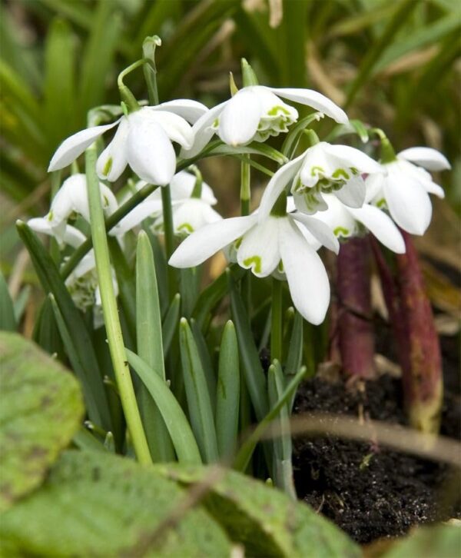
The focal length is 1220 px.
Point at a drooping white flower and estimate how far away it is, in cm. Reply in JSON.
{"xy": [269, 255], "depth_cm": 28.6}
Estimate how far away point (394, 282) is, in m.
0.39
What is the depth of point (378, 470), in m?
0.34
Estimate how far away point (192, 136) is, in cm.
28.7
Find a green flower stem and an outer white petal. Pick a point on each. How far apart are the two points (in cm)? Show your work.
Green flower stem: at (113, 312), depth: about 29.4 cm
Outer white petal: at (304, 274), depth: about 28.4 cm
Difference in the image plane: about 4.6 cm
Depth difference = 29.4 - 28.4 = 1.0 cm
Distance = sqrt(difference in the image plane^2 + depth difference^2) = sqrt(4.6^2 + 1.0^2) = 4.7 cm
